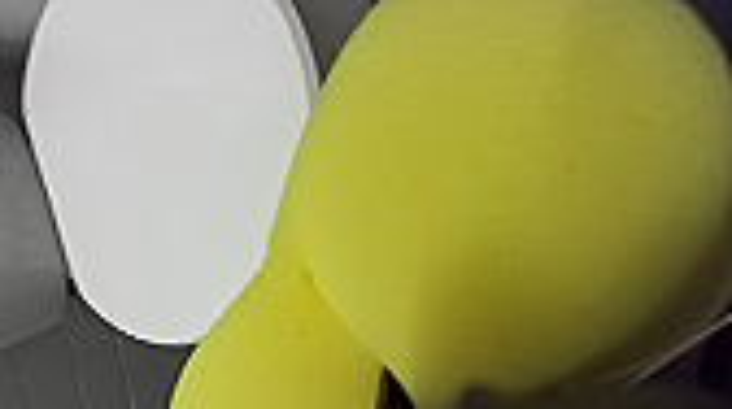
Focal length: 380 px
is the spot at pixel (37, 271) nearer to camera compared to the spot at pixel (32, 380)
Yes
which is deeper the spot at pixel (32, 376) or the spot at pixel (41, 206)
spot at pixel (32, 376)
How far away from the viewer does the spot at pixel (84, 341) sit, in cm?
74.8
Give the depth of the spot at pixel (102, 328) relative to the camera. (in cm)
77.5
Please compute the straight-line distance between the spot at pixel (37, 271) and the spot at pixel (32, 380). (in cm)
28.2
What's the depth of the spot at pixel (58, 289) in this frame, in cm?
57.3
